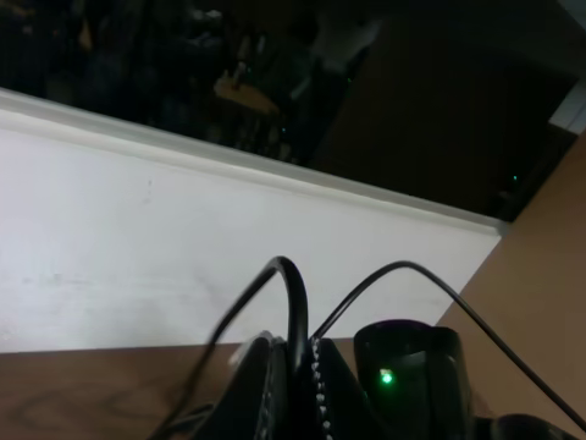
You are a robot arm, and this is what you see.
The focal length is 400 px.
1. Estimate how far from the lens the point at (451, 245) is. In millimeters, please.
949 mm
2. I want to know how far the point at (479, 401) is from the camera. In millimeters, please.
998 mm
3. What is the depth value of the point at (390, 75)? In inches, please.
28.9 in
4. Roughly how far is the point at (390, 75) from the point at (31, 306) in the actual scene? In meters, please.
0.696 m
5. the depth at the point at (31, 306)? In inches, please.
21.8 in
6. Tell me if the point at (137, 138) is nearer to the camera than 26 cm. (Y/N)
N
